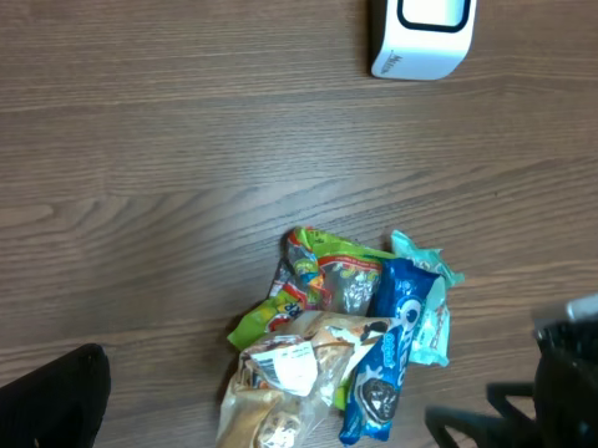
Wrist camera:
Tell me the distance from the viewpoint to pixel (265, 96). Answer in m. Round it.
0.42 metres.
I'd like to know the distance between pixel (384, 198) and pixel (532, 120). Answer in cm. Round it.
Close to 21 centimetres.
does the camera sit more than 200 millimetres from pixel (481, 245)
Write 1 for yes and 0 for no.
1
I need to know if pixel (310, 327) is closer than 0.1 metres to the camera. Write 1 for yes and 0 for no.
0
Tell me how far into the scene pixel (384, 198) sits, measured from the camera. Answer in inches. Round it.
Close to 17 inches.
